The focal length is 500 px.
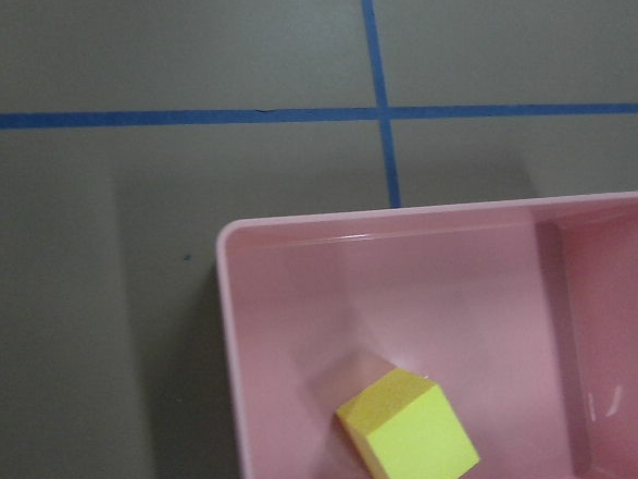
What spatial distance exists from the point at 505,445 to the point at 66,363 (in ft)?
1.14

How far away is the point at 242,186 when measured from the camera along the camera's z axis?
1.222 feet

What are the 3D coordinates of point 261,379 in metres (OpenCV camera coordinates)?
(-0.042, 0.101, 0.365)

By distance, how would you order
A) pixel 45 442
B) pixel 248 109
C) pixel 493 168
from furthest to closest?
1. pixel 493 168
2. pixel 248 109
3. pixel 45 442

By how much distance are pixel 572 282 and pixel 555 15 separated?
0.25 metres

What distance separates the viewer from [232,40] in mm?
377

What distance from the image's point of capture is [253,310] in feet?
1.20

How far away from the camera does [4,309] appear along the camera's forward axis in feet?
1.05

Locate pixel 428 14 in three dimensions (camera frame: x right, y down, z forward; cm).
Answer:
(9.3, -19.1, 43.0)

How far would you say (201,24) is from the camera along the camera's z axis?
37.1cm

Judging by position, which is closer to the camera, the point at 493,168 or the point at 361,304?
the point at 361,304

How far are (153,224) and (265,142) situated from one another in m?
0.10

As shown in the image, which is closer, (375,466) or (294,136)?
(375,466)

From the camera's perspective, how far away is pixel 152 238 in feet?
1.15

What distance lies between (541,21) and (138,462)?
19.52 inches

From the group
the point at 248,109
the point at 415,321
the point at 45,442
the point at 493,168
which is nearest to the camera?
the point at 45,442

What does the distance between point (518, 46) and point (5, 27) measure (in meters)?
0.41

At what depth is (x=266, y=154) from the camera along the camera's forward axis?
38.0 cm

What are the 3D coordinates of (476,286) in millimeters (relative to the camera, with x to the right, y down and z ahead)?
(132, 40, 424)

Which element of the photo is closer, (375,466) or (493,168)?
(375,466)

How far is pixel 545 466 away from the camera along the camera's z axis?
0.43 metres

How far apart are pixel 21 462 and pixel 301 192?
0.852ft

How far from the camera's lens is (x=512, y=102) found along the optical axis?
45.0 cm
